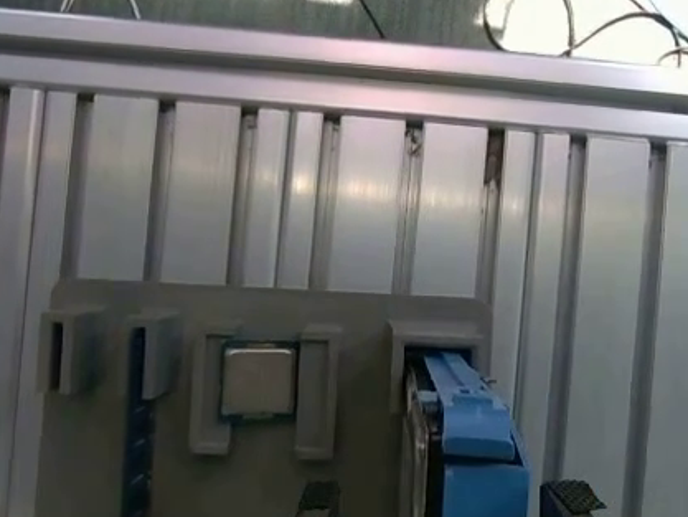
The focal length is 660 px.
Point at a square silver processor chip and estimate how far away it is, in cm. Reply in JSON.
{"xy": [256, 372], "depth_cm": 29.4}
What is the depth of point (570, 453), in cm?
31.5
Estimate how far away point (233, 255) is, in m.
0.32
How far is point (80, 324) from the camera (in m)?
0.29
